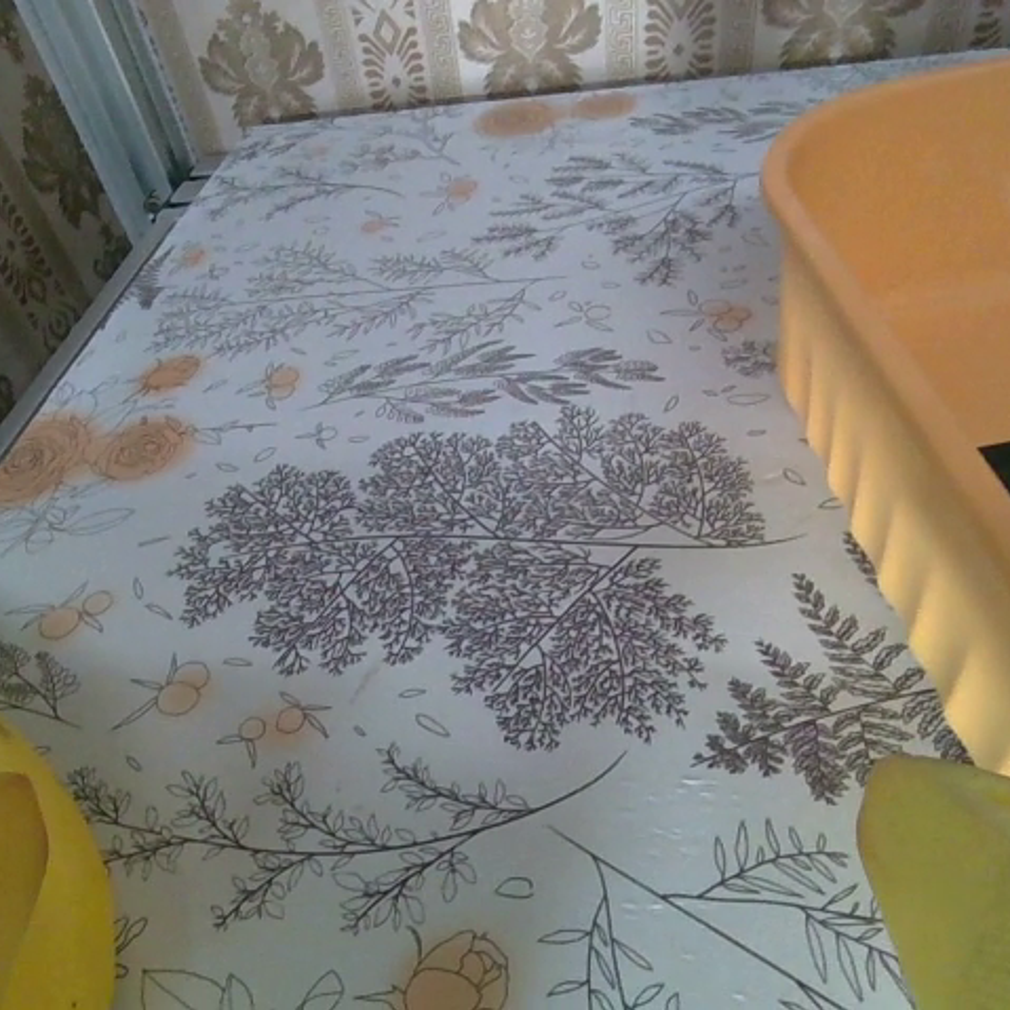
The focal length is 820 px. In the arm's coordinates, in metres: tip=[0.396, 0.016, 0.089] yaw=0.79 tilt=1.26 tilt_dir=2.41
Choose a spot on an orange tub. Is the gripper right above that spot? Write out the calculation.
Orange tub: at (901, 443)
Spot straight below the gripper: (513, 992)
Gap right in the image ≈ 0.075 m
Gap up in the image ≈ 0.060 m
Image right, in the arm's axes = (cos(yaw), sin(yaw)) = (cos(0.79), sin(0.79)) = (0.704, 0.710)
Image up, in the arm's axes = (-sin(yaw), cos(yaw)) = (-0.710, 0.704)
Move = gap right × image right + gap up × image up = 0.075 × (0.704, 0.710) + 0.060 × (-0.710, 0.704) = (0.010, 0.095) m
Goal = tip + move = (0.396, 0.016) + (0.010, 0.095) = (0.406, 0.111) m
Length of the move = √(0.010² + 0.095²) = 0.096 m
Lined up (within 0.02 m)? 0.096 ≥ 0.02, so no
